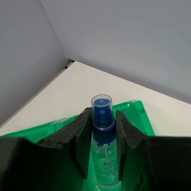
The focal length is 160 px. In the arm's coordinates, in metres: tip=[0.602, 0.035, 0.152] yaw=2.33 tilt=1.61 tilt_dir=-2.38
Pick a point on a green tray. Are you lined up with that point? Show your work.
Green tray: pixel (135, 112)
Spot straight below the gripper: (116, 161)
Offset right in the picture ≈ 0.033 m
Offset up in the picture ≈ 0.047 m
Picture right, in the arm's axes = (cos(yaw), sin(yaw)) = (cos(2.33), sin(2.33)) = (-0.688, 0.725)
Picture up, in the arm's axes = (-sin(yaw), cos(yaw)) = (-0.725, -0.688)
Move = offset right × picture right + offset up × picture up = 0.033 × (-0.688, 0.725) + 0.047 × (-0.725, -0.688) = (-0.057, -0.008) m
New position = tip + move = (0.602, 0.035) + (-0.057, -0.008) = (0.545, 0.027) m
Length of the move = √((-0.057)² + (-0.008)²) = 0.058 m
Lined up (within 0.02 m)? 0.058 ≥ 0.02, so no
